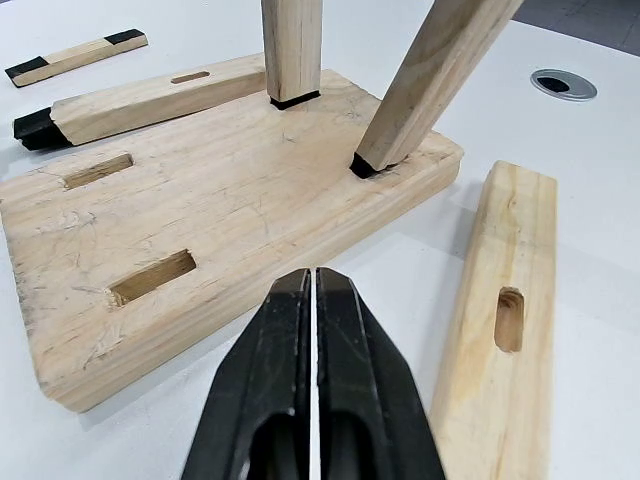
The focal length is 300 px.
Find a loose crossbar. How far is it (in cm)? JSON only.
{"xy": [77, 54], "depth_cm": 29.3}
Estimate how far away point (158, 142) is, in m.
0.187
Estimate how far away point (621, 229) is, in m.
0.185
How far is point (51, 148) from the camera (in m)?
0.222
